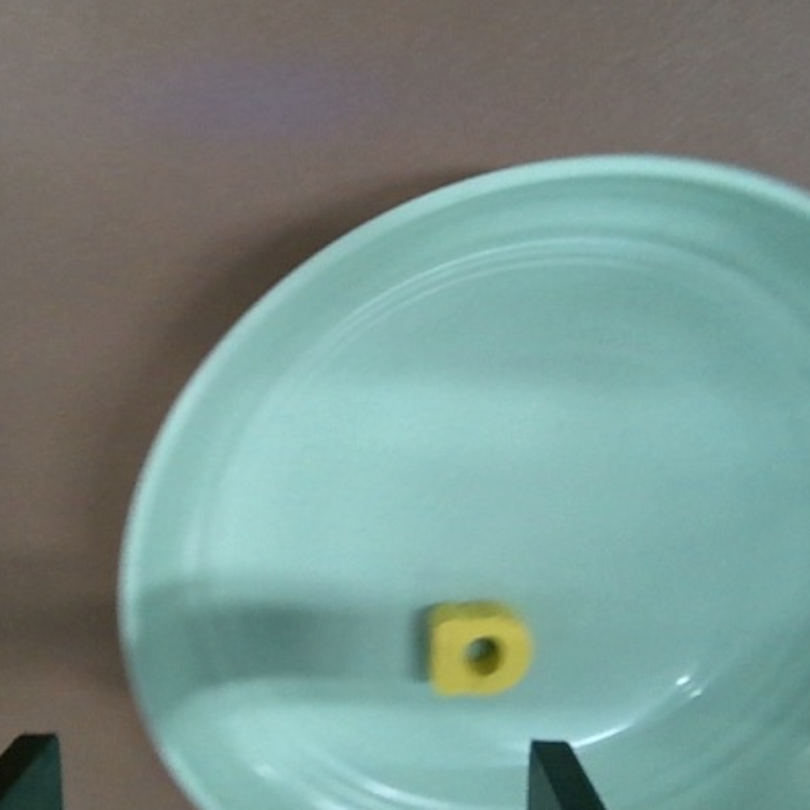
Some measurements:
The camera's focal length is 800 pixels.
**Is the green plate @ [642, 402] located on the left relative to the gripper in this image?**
No.

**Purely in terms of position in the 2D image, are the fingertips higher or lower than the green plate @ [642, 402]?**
Lower.

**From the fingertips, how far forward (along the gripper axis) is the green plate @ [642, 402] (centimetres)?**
Approximately 2.9 centimetres.

